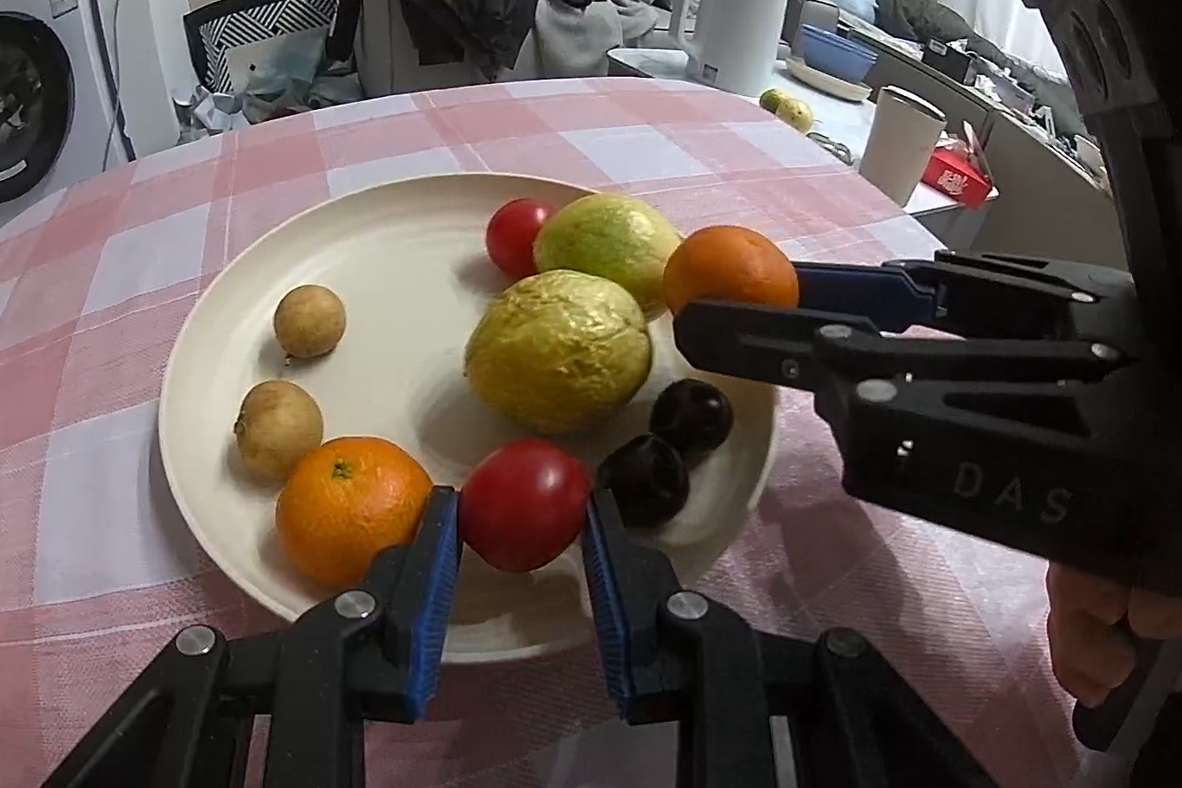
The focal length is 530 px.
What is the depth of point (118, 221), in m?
0.301
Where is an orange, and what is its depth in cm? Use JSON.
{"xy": [355, 496], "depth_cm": 12.8}
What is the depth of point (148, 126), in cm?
118.9
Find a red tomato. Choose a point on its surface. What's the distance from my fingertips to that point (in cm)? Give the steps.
Where the fingertips would meet: pixel (519, 506), depth ≈ 13.1 cm
Red tomato: pixel (523, 501), depth ≈ 11.7 cm
Ahead = object depth - fingertip depth = 11.7 - 13.1 = -1.4 cm
Right of the fingertips ≈ 0.1 cm
Down from the fingertips ≈ -0.5 cm
Straight-line distance = √(ahead² + right² + down²) = √((-1.4)² + 0.1² + (-0.5)²) = 1.5 cm
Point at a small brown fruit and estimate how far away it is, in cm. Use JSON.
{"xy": [278, 426], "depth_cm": 16.0}
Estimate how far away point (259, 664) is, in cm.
6.7
